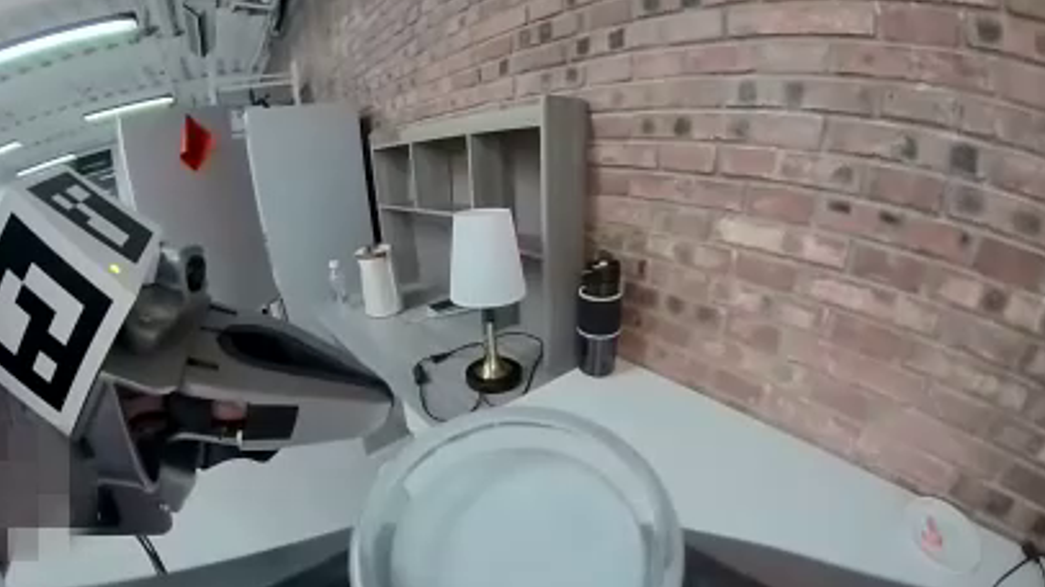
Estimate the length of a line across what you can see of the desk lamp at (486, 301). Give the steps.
Real span ≈ 12.6 cm
Opposite edges: (454, 301), (518, 301)
Span in the image = 518 - 454 = 64 px
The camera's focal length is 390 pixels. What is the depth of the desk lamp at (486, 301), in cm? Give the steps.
Distance from the camera = focal length · real span / span in the image = 390 · 12.6 / 64 = 76.8 cm
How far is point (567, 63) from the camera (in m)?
0.742
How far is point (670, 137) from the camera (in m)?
0.643
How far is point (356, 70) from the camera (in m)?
1.539
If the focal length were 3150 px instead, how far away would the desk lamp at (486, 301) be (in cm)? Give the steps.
Distance from the camera = focal length · real span / span in the image = 3150 · 12.6 / 64 = 620.2 cm
